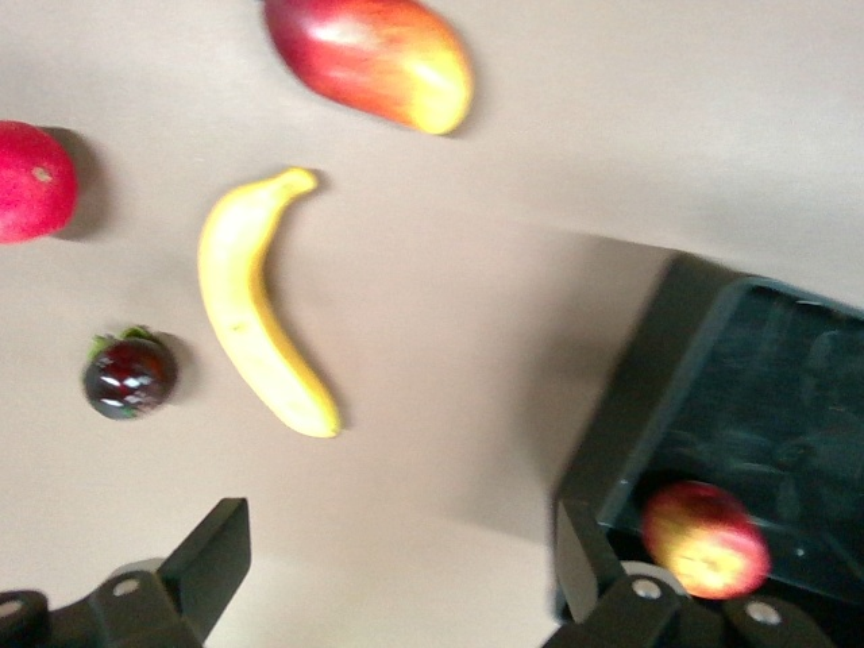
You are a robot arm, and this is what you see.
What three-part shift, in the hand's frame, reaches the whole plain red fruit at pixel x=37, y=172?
9.0 inches left, 5.6 inches up and 6.2 inches forward, gripper frame.
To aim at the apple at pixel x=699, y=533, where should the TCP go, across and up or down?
That's 7.2 inches right and 3.5 inches down.
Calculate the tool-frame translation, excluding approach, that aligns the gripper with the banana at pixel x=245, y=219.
The in-plane displacement from the gripper axis to the banana at pixel x=245, y=219 amounts to 4.4 inches left and 4.6 inches up.
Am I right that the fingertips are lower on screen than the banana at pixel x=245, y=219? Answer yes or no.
Yes.
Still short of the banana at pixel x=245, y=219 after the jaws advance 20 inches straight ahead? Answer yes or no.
no
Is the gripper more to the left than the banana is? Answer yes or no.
no
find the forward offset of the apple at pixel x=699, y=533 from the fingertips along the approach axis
Roughly 6.7 inches.
